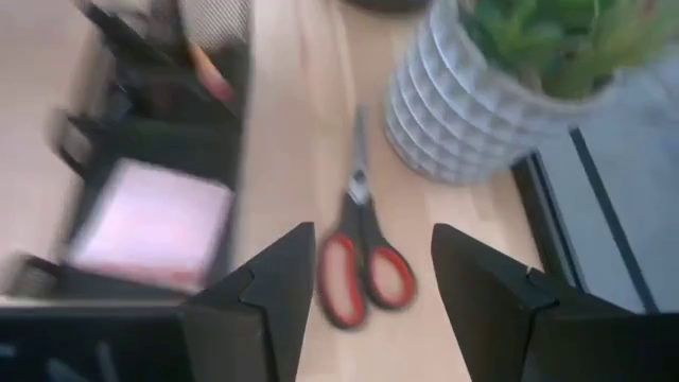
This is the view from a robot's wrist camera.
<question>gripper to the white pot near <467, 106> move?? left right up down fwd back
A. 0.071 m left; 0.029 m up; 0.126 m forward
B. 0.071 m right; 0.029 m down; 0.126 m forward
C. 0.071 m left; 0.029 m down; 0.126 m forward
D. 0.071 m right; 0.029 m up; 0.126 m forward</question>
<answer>D</answer>
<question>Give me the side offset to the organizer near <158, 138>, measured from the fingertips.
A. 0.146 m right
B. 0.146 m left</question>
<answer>B</answer>
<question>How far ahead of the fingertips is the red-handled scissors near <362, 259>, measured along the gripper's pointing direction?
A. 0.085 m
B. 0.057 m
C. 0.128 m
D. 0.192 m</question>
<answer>C</answer>
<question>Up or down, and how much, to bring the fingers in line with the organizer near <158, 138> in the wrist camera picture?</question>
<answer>0.001 m up</answer>
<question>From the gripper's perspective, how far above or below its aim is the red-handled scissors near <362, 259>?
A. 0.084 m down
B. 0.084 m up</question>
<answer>A</answer>
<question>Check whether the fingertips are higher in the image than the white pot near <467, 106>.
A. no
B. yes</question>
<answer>A</answer>
